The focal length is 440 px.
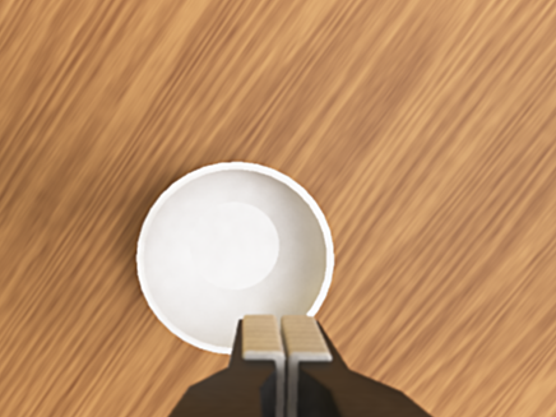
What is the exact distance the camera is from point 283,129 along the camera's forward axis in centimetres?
24.9

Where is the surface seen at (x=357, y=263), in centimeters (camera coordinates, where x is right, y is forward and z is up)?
(4.5, 26.5, -3.2)

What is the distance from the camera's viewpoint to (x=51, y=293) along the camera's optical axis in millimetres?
246

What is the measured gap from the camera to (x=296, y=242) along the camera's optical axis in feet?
0.809

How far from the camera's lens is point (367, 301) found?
26.9 cm

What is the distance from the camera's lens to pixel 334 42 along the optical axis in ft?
0.806

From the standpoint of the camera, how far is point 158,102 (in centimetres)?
23.8

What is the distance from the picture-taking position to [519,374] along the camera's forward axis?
0.941 feet

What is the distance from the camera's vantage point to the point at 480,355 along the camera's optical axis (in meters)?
0.282
